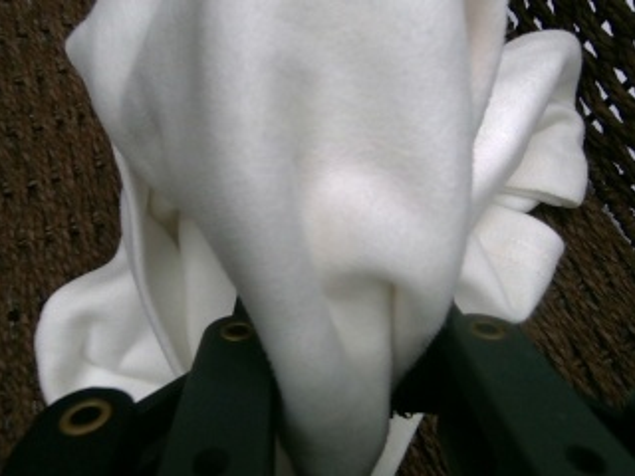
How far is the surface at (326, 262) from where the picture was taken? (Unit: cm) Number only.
6.6
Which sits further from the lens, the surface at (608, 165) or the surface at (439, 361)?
surface at (608, 165)
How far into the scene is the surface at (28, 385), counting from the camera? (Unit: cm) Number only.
13.7
